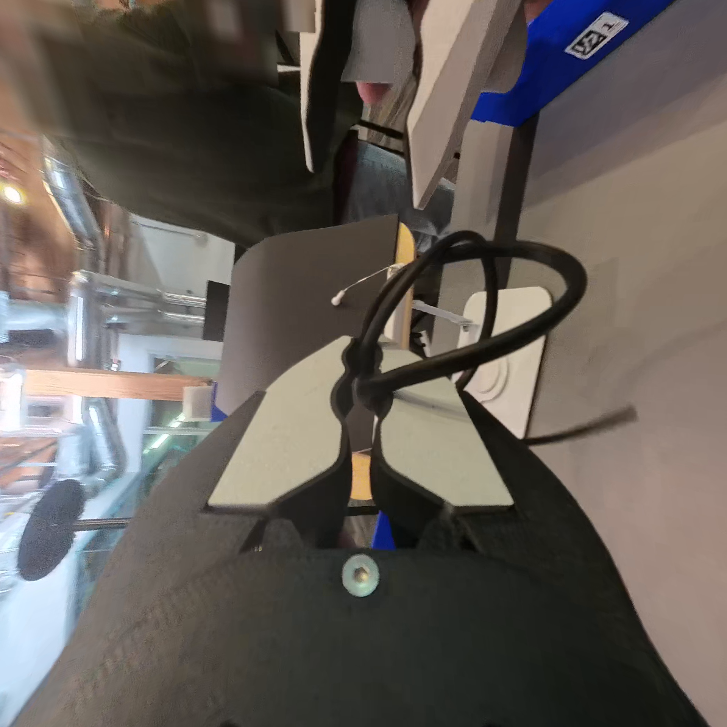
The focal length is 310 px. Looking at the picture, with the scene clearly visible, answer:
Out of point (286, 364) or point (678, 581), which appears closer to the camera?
point (678, 581)

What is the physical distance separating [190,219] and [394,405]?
2.996 ft

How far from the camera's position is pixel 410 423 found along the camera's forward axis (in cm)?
8.3

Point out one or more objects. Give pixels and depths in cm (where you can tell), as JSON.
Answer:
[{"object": "coiled black cable", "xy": [511, 314]}, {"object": "grey table", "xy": [649, 354], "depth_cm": 25.3}]

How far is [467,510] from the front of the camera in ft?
0.20

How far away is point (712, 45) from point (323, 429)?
40.7cm

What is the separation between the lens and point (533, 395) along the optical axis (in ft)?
1.18

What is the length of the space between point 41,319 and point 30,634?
8.178ft

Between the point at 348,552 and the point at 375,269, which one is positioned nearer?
the point at 348,552

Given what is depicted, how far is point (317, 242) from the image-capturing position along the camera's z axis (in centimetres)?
41.9

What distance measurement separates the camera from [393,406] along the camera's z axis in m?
0.09

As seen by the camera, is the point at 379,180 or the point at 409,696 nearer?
the point at 409,696

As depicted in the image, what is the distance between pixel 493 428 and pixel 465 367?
0.72 inches

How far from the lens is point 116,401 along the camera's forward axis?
3470 millimetres

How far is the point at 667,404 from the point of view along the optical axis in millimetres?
238

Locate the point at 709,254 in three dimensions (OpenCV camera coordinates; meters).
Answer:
(0.253, -0.080, 0.223)

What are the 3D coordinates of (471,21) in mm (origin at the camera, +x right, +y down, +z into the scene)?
(31, -97, 87)

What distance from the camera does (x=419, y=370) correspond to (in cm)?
8.7
